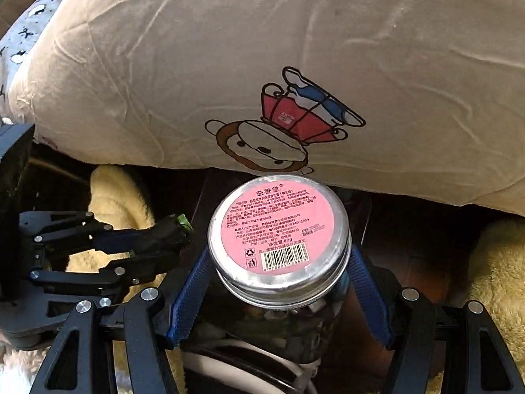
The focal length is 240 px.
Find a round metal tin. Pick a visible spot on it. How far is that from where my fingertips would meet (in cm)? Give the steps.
Where the fingertips would meet: pixel (279, 252), depth ≈ 12.9 cm
Round metal tin: pixel (278, 239), depth ≈ 9.9 cm
Ahead = object depth − fingertip depth = 9.9 − 12.9 = -3.0 cm
Right of the fingertips ≈ -0.1 cm
Down from the fingertips ≈ -1.5 cm
Distance = √(ahead² + right² + down²) = √((-3.0)² + (-0.1)² + (-1.5)²) = 3.4 cm
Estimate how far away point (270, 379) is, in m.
0.23
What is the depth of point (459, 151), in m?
0.10
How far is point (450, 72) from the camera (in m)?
0.07
